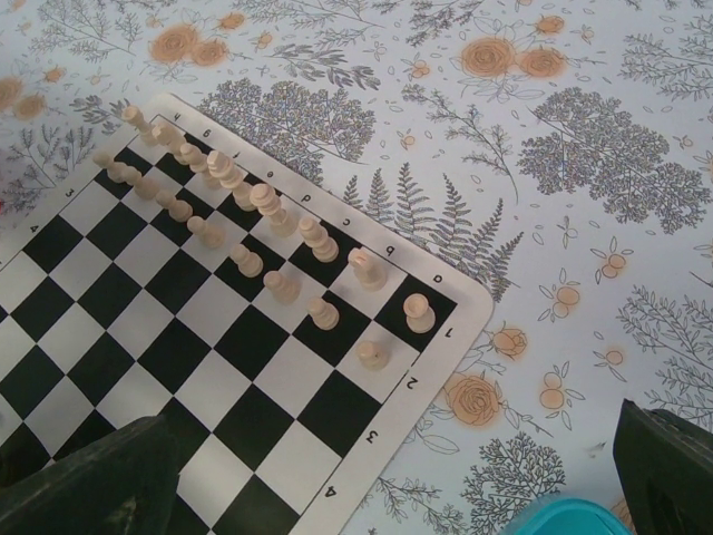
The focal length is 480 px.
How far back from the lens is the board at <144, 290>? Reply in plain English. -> Looks like 13.6 inches.
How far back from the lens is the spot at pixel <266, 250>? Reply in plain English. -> The spot at pixel <266, 250> sits about 13.2 inches away.
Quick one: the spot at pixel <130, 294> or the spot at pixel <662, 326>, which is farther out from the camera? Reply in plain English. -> The spot at pixel <130, 294>, I'd say.
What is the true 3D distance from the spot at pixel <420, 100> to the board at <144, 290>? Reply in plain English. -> About 9.5 inches.
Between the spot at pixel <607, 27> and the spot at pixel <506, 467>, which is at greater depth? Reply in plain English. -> The spot at pixel <607, 27>.
